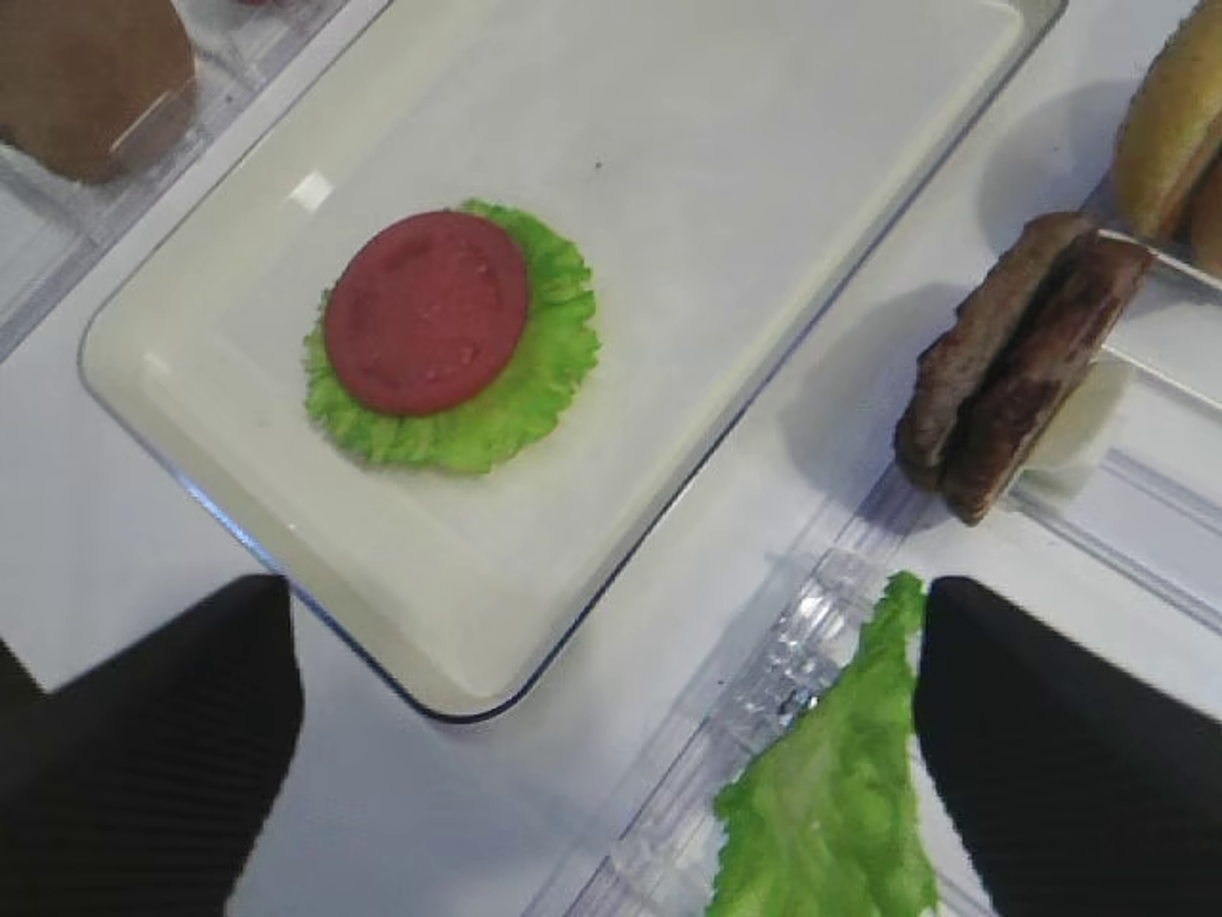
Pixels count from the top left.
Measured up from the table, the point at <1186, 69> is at 0.090 metres.
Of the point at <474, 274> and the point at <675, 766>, the point at <675, 766> is lower.
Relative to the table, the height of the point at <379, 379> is 0.032 metres.
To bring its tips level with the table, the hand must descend 0.202 metres.
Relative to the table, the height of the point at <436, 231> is 0.032 metres.
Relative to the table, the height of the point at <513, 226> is 0.023 metres.
